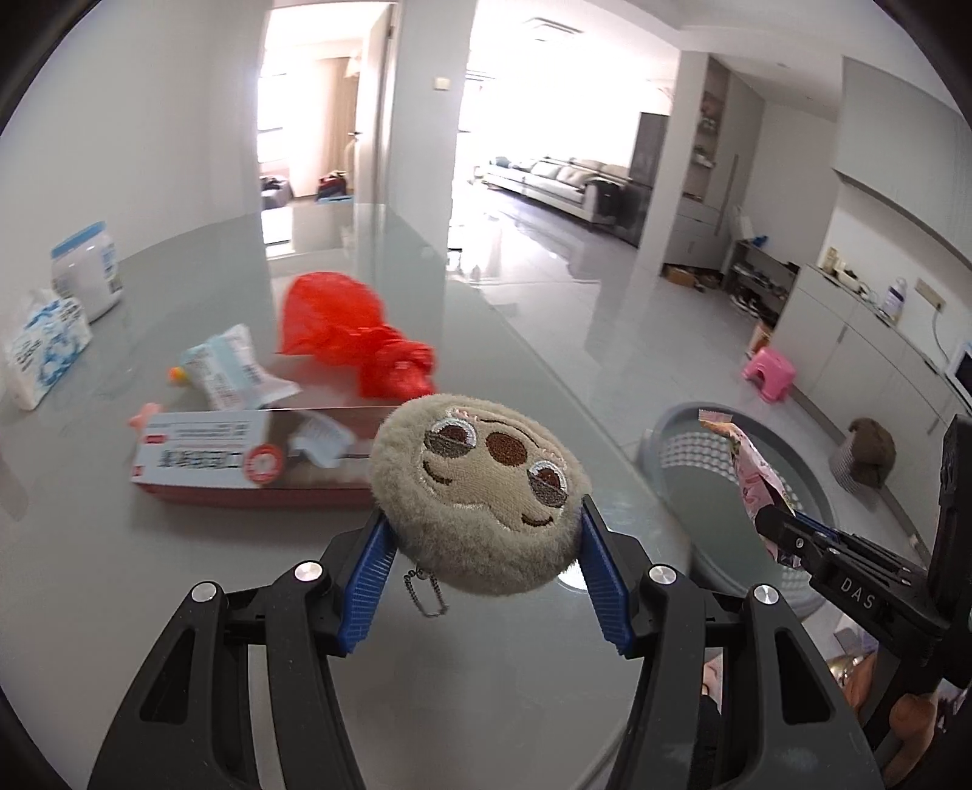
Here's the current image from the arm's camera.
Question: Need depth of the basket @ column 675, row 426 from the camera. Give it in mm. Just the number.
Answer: 368

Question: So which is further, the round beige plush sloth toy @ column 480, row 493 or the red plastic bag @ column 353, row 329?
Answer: red plastic bag

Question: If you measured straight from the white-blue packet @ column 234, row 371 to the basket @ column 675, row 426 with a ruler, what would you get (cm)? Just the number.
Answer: 42.2

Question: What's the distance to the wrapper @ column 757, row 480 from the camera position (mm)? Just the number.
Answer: 183

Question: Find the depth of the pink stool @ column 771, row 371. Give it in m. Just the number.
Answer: 1.741

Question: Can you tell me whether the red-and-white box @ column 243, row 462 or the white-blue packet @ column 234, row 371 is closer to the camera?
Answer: red-and-white box

